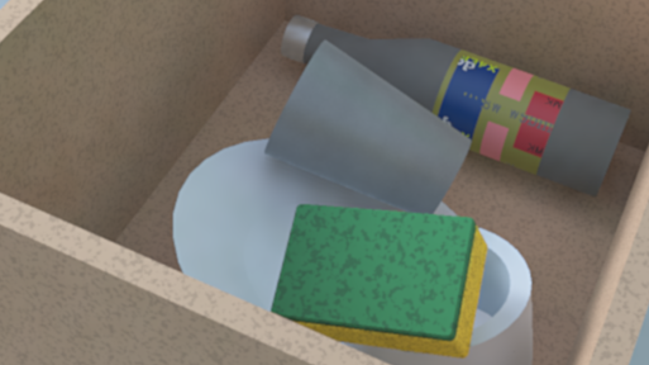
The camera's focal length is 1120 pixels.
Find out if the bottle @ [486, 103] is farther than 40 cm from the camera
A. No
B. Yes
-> B
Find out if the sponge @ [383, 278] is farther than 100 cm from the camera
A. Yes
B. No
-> B
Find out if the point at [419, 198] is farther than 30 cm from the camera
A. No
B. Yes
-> B
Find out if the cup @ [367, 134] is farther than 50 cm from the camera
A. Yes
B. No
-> A
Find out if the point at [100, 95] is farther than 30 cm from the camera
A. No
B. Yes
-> B
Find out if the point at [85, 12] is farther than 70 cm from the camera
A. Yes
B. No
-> B
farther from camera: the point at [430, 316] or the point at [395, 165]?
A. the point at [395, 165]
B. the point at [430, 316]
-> A
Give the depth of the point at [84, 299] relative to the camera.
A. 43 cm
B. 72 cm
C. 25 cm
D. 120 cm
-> A
